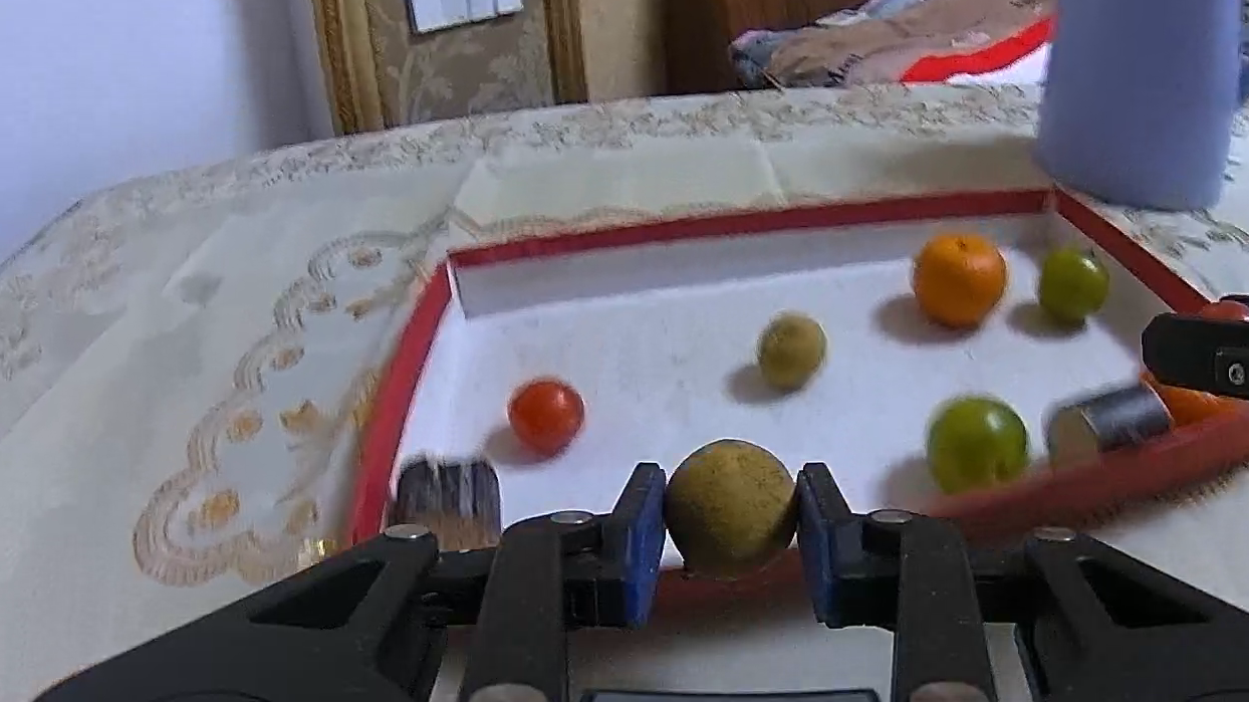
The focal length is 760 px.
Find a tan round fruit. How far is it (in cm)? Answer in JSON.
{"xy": [728, 501], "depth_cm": 13.9}
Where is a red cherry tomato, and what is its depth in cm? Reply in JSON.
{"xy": [544, 411], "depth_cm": 25.3}
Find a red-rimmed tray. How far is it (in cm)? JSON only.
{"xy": [645, 315], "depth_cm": 33.7}
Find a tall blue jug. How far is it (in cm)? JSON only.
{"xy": [1147, 79], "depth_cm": 41.7}
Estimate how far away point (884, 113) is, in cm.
61.0
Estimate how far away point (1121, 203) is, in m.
0.452
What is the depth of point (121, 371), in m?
0.302
